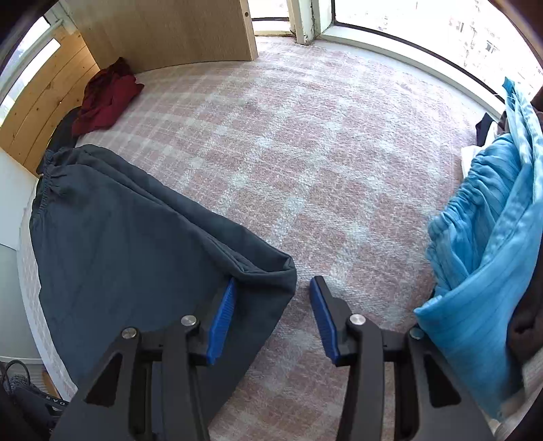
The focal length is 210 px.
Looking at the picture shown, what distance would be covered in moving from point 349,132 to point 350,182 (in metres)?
0.05

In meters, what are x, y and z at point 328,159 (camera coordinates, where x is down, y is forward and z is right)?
(-0.051, 0.148, 0.042)

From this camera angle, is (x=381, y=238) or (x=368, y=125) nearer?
(x=381, y=238)

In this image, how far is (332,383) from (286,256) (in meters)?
0.09

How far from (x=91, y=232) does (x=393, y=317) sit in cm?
25.6

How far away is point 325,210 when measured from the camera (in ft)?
0.45

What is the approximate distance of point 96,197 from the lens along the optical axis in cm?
15.3

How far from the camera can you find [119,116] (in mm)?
245

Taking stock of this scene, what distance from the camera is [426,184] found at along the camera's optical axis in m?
0.13

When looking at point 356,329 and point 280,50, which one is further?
point 280,50

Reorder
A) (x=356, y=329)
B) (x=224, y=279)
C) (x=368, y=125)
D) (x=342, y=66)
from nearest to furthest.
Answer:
1. (x=356, y=329)
2. (x=224, y=279)
3. (x=368, y=125)
4. (x=342, y=66)

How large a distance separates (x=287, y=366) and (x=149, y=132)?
0.27 m

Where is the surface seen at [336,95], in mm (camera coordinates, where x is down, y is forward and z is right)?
(-128, 169, 63)

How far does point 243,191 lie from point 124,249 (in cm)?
11.0

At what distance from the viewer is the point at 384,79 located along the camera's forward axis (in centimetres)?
16.8

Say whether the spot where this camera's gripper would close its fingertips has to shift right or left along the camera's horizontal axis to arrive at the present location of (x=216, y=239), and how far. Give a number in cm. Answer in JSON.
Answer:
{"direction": "left", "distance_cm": 3.6}

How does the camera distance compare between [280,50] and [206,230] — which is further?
[280,50]

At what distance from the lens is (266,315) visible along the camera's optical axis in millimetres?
115

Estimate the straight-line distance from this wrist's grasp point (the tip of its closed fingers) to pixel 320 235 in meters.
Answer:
0.04

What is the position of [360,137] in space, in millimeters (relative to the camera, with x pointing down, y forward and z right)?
(-73, 150, 73)

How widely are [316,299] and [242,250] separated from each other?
55 millimetres

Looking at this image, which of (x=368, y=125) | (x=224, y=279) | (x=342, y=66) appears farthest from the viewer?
(x=342, y=66)

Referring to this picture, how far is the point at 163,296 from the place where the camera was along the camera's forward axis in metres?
0.13

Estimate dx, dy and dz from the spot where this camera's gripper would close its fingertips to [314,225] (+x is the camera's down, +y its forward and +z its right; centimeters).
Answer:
(-3.7, 0.7, 2.7)

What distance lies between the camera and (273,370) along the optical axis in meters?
0.11

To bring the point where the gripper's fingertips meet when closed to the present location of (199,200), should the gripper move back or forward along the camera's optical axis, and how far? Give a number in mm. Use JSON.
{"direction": "forward", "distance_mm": 29}

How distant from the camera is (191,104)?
203 mm
